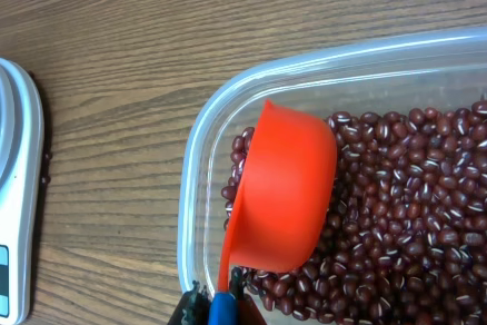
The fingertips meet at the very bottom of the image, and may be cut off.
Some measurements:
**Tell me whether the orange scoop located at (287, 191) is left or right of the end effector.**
Right

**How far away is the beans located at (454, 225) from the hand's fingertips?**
0.104 m

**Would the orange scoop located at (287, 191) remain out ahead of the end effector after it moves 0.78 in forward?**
Yep

